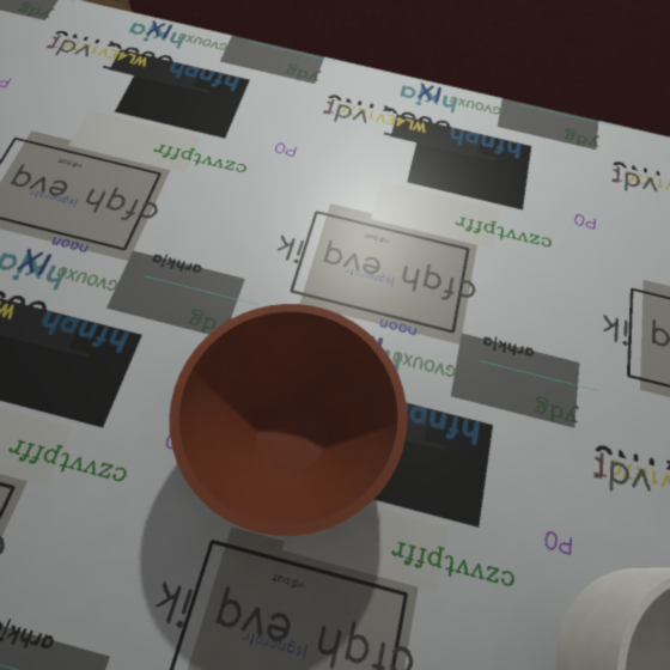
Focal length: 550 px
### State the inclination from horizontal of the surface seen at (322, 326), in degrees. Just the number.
79

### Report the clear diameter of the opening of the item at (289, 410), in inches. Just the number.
3.8

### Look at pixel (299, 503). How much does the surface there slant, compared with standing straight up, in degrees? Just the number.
34

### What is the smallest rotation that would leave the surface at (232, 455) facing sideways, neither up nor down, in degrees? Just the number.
39

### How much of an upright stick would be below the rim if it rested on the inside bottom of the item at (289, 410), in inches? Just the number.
2.1

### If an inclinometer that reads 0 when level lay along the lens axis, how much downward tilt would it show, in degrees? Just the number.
67

